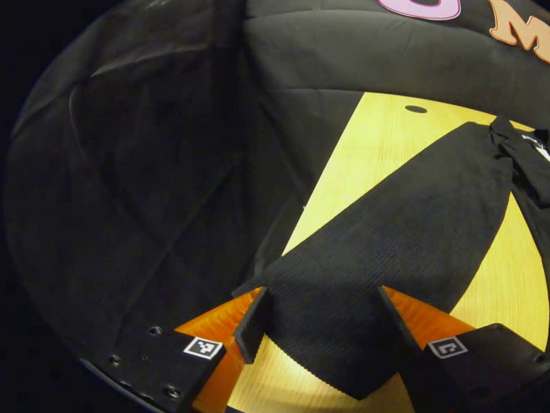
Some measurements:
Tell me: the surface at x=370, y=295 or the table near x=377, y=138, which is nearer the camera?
the surface at x=370, y=295

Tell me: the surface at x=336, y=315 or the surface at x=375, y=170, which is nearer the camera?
the surface at x=336, y=315

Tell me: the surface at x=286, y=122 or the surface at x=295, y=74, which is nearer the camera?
the surface at x=295, y=74

